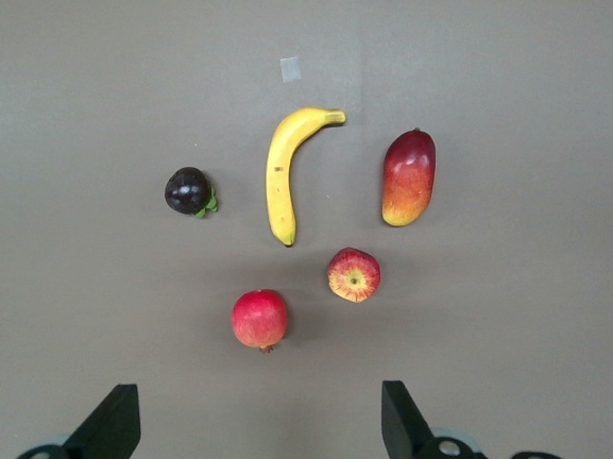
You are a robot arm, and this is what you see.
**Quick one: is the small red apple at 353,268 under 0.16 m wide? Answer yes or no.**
yes

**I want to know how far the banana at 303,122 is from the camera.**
0.521 m

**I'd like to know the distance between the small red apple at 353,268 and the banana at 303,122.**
0.194 m

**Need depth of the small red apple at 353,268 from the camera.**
0.518 m

